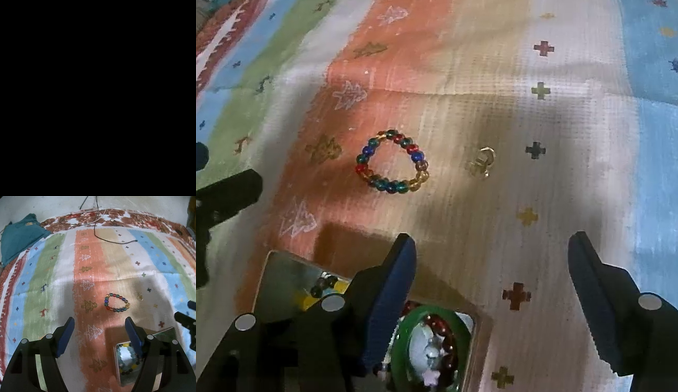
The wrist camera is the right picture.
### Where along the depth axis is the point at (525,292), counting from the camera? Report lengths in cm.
Maybe 20.6 centimetres.

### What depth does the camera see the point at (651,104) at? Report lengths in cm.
It's roughly 22.0 centimetres from the lens.

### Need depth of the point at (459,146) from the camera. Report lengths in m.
That's 0.262 metres.

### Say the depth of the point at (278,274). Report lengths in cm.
The point at (278,274) sits about 19.6 centimetres away.

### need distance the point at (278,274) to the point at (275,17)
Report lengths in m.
Close to 0.464 metres.

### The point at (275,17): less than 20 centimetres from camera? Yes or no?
no

